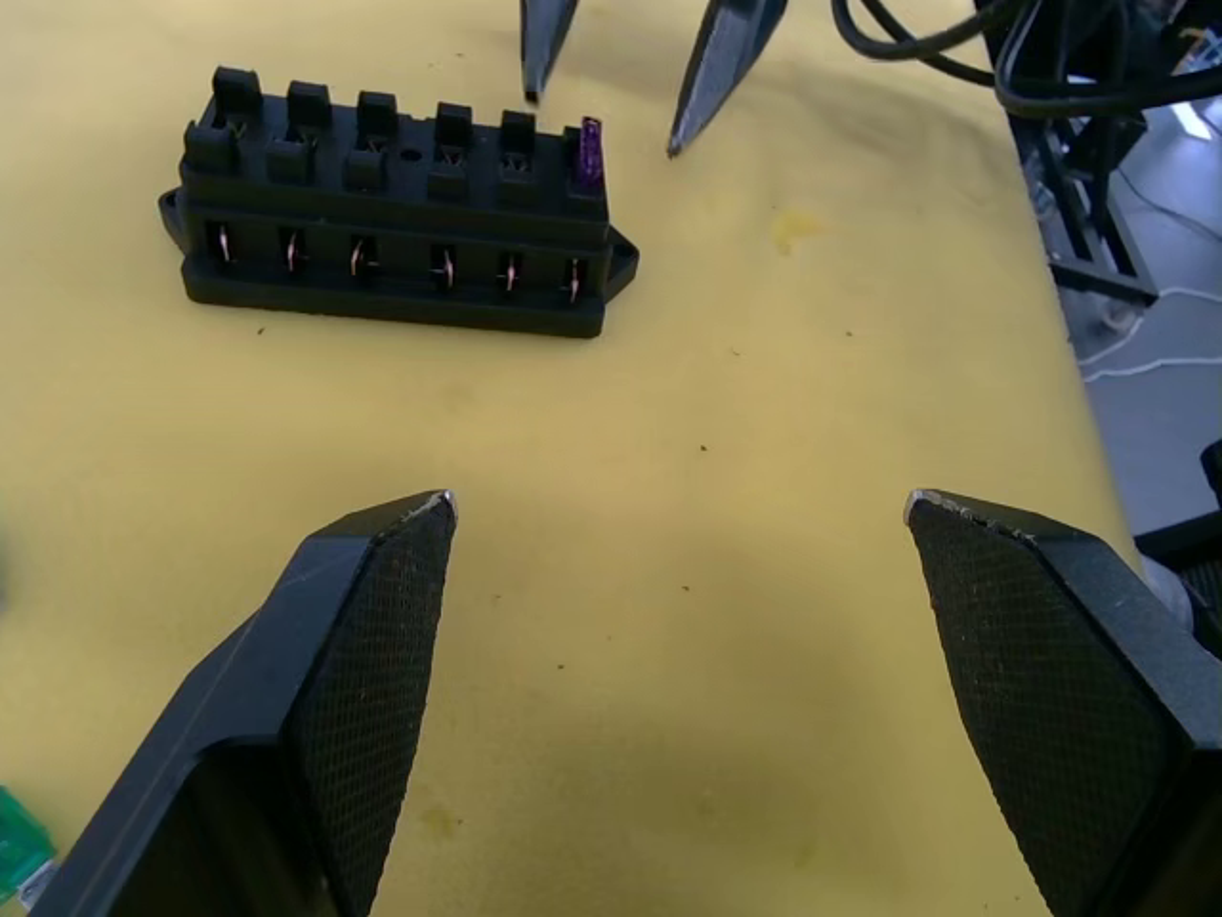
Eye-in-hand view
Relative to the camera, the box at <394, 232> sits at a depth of 15.6 cm.
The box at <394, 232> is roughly 4.6 cm across.
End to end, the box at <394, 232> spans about 8.5 cm.
